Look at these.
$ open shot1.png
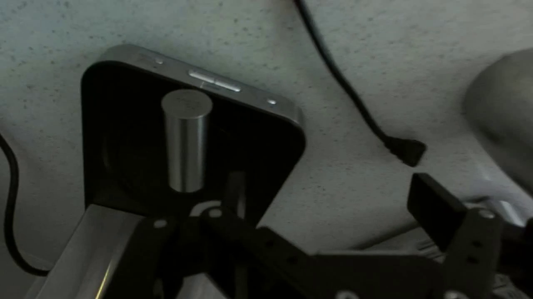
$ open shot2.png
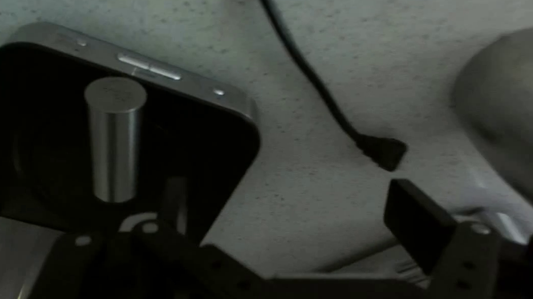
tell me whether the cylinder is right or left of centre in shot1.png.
left
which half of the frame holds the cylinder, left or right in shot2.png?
left
